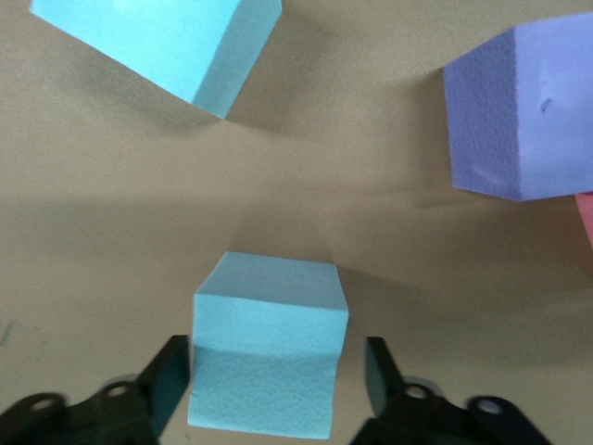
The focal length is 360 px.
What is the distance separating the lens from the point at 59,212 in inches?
7.41

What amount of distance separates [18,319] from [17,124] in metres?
0.107

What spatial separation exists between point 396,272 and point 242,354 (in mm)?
95

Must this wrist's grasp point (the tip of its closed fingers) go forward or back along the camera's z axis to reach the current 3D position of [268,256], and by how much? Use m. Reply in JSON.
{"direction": "forward", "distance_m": 0.028}

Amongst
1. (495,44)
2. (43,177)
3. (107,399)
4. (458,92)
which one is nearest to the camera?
(107,399)

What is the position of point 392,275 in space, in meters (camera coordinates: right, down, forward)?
(0.050, 0.027, 0.194)

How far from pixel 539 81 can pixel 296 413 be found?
0.150 metres

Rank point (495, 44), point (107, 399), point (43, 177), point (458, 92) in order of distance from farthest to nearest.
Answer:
point (43, 177)
point (458, 92)
point (495, 44)
point (107, 399)

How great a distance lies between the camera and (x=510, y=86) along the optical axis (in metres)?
0.124

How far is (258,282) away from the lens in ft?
0.509

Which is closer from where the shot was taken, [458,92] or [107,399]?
[107,399]

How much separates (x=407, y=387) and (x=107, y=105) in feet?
0.598

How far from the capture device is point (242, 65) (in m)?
0.156

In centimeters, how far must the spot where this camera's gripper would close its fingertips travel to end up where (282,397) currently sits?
2.4

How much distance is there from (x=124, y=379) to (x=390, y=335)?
0.452 ft

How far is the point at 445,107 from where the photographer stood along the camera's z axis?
17.6 centimetres

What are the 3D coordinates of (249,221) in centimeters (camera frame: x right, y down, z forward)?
(-2.6, -0.3, 18.8)

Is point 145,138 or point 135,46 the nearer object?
point 135,46

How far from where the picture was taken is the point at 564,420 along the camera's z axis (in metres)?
0.211

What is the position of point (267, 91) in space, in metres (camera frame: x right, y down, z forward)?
(-0.016, -0.066, 0.175)

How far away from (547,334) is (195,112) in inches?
8.86

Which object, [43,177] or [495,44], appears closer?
[495,44]

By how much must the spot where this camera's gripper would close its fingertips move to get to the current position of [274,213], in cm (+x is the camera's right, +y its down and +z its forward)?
(-0.3, -6.9, 2.3)

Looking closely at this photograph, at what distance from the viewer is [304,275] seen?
0.170m

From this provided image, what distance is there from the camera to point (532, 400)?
8.22 inches

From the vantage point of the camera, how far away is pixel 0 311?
0.656 feet

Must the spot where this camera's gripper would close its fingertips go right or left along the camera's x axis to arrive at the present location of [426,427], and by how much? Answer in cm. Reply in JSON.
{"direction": "right", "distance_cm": 4.4}
